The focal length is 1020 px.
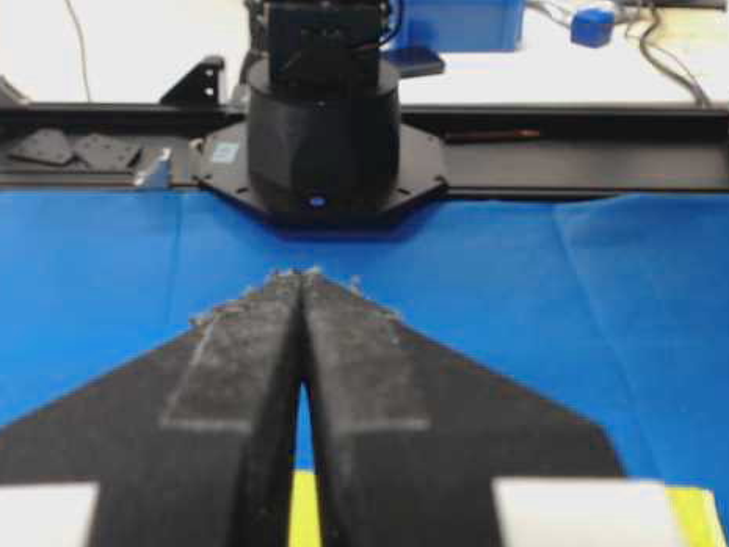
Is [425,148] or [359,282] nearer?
[359,282]

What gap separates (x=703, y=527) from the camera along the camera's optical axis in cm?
54.0

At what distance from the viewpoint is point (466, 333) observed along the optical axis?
0.692 m

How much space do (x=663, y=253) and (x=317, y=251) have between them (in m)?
0.267

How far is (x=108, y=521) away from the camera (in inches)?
3.02

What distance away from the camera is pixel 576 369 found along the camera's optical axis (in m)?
0.662

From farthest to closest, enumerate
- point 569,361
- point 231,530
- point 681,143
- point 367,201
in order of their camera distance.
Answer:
point 681,143 → point 367,201 → point 569,361 → point 231,530

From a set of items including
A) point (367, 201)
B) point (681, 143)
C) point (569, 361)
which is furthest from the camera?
point (681, 143)

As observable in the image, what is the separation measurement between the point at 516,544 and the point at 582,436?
0.014 metres

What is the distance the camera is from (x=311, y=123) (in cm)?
79.1

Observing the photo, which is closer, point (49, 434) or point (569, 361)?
point (49, 434)

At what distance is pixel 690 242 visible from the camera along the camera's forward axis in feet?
2.675

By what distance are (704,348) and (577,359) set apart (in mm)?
88

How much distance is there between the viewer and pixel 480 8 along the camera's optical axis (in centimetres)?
153.6

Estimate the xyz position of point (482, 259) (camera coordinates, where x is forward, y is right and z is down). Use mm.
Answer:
(781, 89, -11)

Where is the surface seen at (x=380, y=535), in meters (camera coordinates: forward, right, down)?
(0.084, 0.001, 0.021)

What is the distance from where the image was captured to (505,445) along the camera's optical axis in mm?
87

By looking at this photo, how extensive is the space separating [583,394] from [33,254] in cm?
41.8

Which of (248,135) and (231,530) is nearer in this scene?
(231,530)

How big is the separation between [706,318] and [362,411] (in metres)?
0.666

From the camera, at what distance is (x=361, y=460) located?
9.1cm

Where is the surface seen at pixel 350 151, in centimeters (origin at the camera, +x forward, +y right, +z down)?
(80.8, -1.1, -9.7)
